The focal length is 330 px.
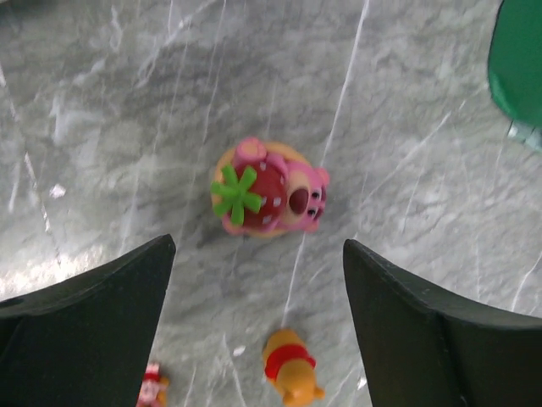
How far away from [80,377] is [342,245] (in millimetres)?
172

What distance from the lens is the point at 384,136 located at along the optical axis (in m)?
0.216

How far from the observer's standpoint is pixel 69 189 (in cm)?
16.7

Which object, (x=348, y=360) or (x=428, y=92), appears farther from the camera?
(x=348, y=360)

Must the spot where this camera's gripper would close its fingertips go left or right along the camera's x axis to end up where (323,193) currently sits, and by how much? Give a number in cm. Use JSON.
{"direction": "right", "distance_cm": 3.4}

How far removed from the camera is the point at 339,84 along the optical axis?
200 mm

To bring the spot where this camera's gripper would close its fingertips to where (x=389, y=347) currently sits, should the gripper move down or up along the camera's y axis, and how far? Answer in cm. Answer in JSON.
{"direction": "down", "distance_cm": 2.2}

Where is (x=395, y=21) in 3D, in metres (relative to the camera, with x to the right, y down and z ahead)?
(0.077, -0.113, 0.202)

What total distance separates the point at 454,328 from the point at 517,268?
0.935ft

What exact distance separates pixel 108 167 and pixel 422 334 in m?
0.160

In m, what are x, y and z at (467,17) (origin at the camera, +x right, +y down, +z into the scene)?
(0.131, -0.125, 0.217)

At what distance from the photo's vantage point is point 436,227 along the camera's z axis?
245 mm

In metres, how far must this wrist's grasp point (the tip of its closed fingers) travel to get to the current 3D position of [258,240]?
0.055

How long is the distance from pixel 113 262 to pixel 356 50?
0.177 metres

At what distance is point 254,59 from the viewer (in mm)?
182

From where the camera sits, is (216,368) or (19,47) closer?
(19,47)

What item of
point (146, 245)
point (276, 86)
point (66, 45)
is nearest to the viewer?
point (146, 245)

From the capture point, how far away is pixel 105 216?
175mm

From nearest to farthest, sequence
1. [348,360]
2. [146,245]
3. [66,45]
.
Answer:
[146,245] → [66,45] → [348,360]

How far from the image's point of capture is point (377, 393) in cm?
10.3

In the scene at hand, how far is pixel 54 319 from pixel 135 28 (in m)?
0.146

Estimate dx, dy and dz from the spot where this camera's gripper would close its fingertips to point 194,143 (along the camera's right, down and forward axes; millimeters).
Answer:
(-35, -51, 32)

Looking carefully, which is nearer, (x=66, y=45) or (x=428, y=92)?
(x=66, y=45)

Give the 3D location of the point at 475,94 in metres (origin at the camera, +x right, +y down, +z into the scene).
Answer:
(0.145, -0.078, 0.232)

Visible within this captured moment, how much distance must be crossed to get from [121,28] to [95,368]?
151 mm

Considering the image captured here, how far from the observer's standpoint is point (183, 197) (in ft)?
0.608

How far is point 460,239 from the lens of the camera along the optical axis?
25.4 cm
